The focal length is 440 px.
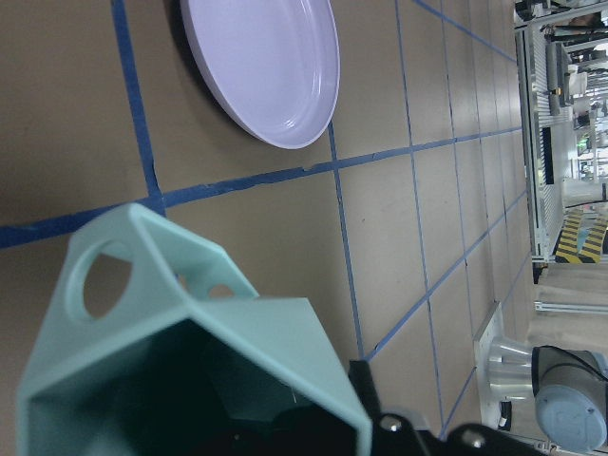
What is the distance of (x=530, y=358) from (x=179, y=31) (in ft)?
3.335

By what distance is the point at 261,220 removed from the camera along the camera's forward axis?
384 mm

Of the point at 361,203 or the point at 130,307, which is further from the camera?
the point at 361,203

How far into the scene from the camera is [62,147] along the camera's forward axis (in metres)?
0.243

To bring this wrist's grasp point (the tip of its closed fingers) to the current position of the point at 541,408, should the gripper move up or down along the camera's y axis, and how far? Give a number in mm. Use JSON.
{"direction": "down", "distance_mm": 285}

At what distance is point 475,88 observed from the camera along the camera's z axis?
107.6 cm

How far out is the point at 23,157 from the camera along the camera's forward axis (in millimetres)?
226

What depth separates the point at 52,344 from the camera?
0.108m

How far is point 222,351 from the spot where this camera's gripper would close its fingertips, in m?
0.052

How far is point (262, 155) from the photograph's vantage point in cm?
38.6

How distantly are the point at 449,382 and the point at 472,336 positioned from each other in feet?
0.622

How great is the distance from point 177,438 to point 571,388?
35.89 inches

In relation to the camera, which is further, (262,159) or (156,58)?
(262,159)

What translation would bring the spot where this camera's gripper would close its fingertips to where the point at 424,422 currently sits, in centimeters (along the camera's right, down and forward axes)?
(17.2, 24.4, 52.9)

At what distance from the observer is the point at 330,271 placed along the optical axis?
0.477 meters

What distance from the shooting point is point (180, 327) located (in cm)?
14.4

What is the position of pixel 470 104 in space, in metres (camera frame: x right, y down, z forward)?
(0.382, -0.293, 1.025)

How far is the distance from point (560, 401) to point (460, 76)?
68.4 cm

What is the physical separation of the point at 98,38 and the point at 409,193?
1.679ft

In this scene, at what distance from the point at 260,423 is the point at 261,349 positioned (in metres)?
0.074

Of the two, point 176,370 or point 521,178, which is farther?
point 521,178

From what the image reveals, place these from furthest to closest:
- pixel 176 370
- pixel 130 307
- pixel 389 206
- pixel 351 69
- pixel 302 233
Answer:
1. pixel 389 206
2. pixel 351 69
3. pixel 302 233
4. pixel 176 370
5. pixel 130 307

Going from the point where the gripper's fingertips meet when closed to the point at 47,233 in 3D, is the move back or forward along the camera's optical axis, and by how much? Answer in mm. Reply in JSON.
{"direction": "forward", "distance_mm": 74}

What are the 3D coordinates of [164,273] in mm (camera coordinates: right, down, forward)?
(-34, 10, 106)

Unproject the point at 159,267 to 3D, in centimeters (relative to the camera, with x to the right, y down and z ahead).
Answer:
(-3.6, 0.9, 10.7)

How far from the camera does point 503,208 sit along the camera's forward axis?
1.326 m

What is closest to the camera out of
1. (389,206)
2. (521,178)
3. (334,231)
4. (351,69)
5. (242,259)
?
(242,259)
